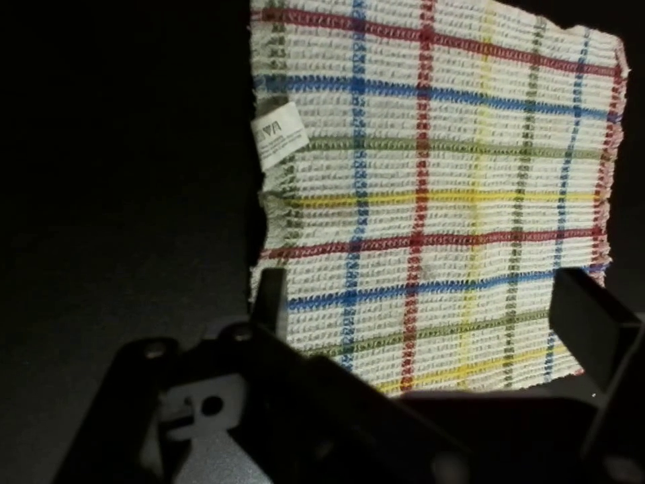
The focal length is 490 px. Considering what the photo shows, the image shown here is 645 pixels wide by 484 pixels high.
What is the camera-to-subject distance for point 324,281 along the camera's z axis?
0.258m

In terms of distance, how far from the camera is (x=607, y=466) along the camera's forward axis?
0.069m

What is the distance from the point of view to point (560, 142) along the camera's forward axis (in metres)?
0.323

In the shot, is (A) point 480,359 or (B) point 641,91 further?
(B) point 641,91

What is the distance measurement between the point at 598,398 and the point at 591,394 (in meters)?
0.011

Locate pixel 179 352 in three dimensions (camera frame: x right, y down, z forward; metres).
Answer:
(-0.032, 0.025, 0.110)

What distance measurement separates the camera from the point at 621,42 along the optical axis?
34.1 cm

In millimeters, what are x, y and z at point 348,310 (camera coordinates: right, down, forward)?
(14, 37, 267)

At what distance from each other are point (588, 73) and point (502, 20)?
0.084 m

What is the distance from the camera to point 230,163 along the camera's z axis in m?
0.230

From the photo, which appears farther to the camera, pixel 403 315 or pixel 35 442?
pixel 403 315

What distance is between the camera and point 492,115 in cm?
29.5

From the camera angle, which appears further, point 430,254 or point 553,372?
point 553,372

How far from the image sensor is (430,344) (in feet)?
0.978

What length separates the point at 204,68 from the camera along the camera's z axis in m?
0.219

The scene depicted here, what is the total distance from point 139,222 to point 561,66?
277mm

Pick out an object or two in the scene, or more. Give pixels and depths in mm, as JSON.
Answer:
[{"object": "small printed label", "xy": [280, 134], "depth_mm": 232}, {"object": "cloth", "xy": [449, 202], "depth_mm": 288}]

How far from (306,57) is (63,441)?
206 millimetres
